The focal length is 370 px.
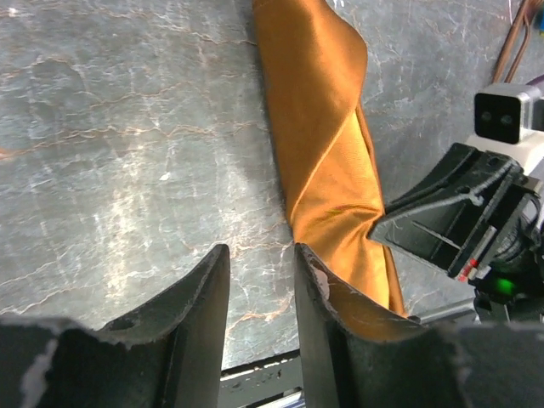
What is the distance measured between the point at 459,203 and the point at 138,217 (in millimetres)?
232

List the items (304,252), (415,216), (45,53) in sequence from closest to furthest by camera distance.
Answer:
(304,252) < (45,53) < (415,216)

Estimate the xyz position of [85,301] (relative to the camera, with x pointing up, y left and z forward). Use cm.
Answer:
(-5.8, 11.2, 21.7)

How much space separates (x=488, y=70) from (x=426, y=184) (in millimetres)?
222

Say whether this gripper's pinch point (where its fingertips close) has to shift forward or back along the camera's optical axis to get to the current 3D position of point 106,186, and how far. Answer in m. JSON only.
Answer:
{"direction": "forward", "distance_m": 0.056}

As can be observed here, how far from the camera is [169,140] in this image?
220 millimetres

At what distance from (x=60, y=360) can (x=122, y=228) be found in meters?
0.199

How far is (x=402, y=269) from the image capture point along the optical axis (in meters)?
0.435

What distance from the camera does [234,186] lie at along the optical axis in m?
0.257

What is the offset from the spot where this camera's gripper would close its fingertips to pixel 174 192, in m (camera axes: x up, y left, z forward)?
(0.026, 0.057, 0.083)

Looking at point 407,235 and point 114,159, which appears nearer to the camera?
point 114,159

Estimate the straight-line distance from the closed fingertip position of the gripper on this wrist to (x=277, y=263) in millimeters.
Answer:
160

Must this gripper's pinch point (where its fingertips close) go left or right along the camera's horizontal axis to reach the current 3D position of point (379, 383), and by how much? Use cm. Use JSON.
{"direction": "right", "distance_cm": 1.9}

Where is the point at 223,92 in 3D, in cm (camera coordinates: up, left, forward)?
(7.1, 3.1, 23.2)

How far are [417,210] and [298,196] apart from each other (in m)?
0.088

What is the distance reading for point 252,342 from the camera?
31.6 centimetres

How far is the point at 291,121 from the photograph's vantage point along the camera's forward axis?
25.0 cm

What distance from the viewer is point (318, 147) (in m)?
0.250

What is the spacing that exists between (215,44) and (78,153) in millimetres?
101

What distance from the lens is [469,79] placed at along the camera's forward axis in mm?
400

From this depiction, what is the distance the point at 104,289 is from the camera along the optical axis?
0.731 feet

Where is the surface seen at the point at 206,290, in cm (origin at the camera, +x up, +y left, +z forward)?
(-2.2, 1.7, 9.4)

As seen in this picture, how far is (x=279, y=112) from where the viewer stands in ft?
0.821

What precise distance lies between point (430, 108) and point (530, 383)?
386mm

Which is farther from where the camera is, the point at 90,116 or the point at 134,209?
the point at 134,209

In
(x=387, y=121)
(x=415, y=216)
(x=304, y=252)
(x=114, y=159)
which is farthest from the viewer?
(x=387, y=121)
